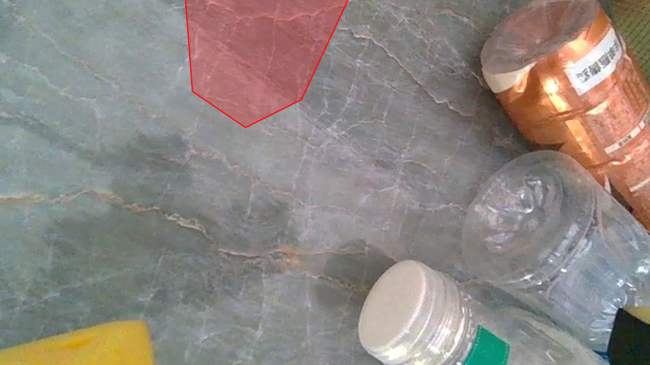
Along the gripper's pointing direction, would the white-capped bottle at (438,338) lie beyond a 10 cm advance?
no
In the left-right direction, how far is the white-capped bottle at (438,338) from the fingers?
right: 2.2 cm
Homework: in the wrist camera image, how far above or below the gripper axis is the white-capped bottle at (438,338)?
down: 6.1 cm
